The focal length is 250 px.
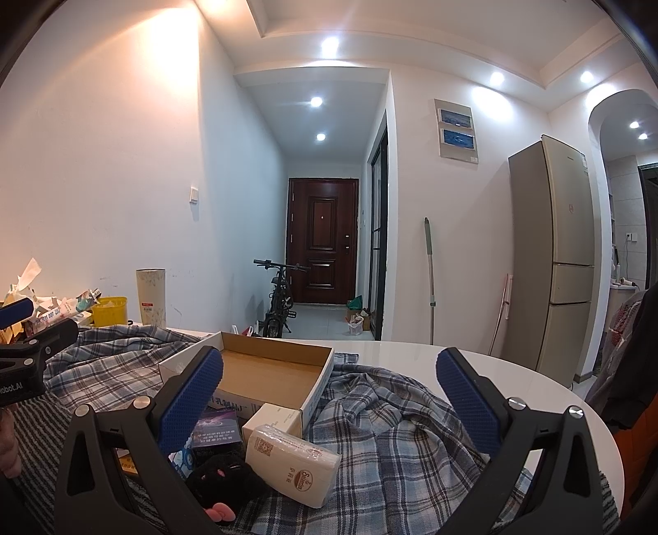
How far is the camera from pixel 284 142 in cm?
321.2

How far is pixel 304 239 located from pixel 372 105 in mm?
2583

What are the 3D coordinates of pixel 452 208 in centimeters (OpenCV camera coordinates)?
(84.2, -44.7, 151.7)

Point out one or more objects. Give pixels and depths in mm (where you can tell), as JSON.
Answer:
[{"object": "empty shallow cardboard box", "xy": [267, 377], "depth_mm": 388}, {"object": "black plush toy", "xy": [224, 482]}, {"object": "dark blue box", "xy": [216, 426], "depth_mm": 212}, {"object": "white round table", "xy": [514, 383], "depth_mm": 338}, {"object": "fridge", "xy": [551, 264]}, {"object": "white tissue pack", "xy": [290, 463], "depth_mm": 154}]

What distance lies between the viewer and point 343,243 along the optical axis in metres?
4.276

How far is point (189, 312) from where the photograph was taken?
1.367 meters

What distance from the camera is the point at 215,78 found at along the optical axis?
4.026 ft

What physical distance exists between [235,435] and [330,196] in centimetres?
428.8

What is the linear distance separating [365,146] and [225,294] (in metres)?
2.748

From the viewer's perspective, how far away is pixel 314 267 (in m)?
4.317

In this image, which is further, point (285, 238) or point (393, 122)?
point (285, 238)

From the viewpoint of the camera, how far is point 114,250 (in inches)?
29.27

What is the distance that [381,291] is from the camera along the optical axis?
2.666m

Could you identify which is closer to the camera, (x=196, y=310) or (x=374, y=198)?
(x=196, y=310)

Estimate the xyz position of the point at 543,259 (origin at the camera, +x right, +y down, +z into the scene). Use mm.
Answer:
(1372, -100, 1173)

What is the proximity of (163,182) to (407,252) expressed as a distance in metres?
1.473

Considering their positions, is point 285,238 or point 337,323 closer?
point 337,323

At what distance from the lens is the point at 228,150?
1.711 m
